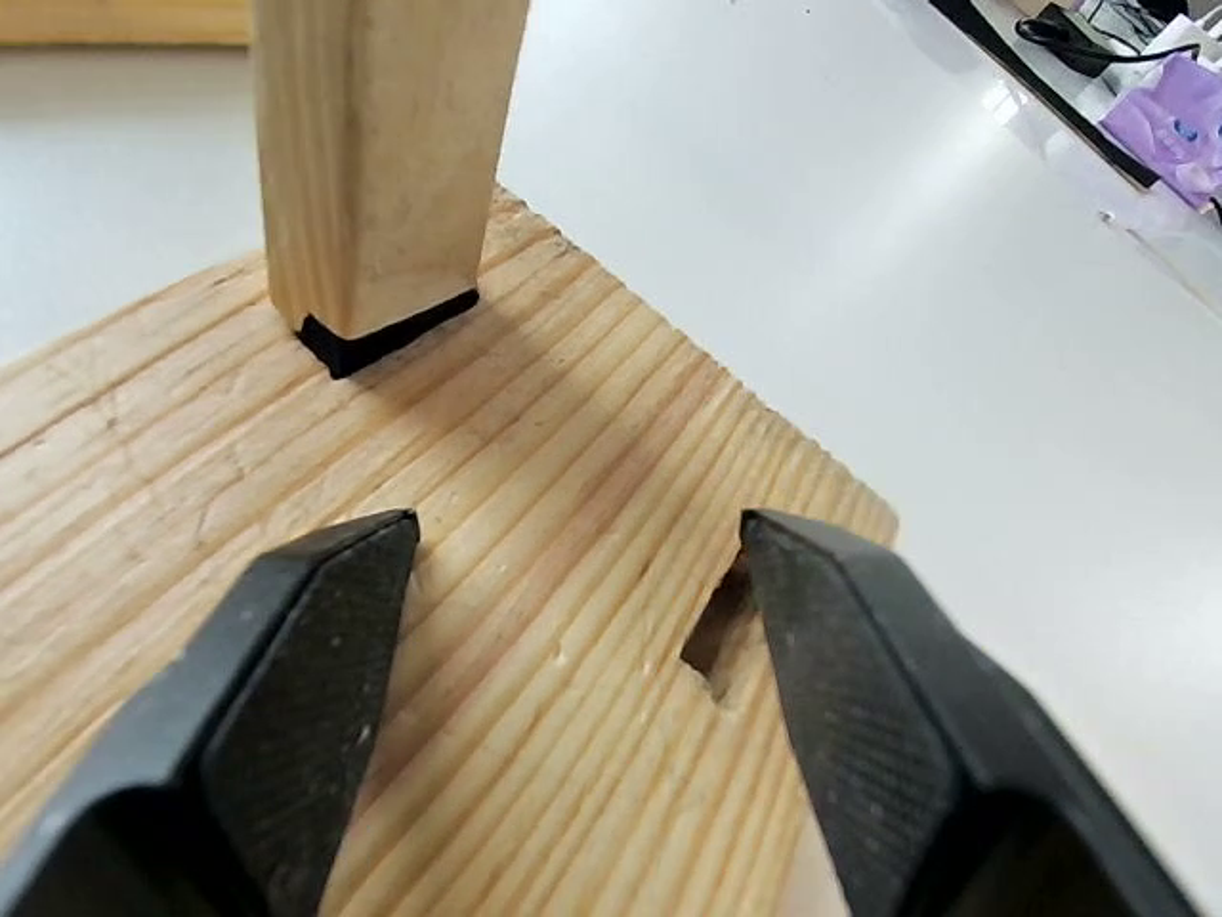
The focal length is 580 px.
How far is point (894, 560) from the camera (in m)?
0.069
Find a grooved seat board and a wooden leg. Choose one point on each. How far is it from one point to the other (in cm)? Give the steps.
Grooved seat board: at (579, 457), depth ~ 12.3 cm
Wooden leg: at (384, 94), depth ~ 8.4 cm
Difference in the image plane ~ 5.7 cm
Depth difference = 12.3 - 8.4 = 3.9 cm
Straight-line distance = sqrt(difference in the image plane**2 + depth difference**2) = sqrt(5.7**2 + 3.9**2) = 6.9 cm
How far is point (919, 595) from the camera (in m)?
0.064
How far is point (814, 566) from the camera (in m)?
0.075
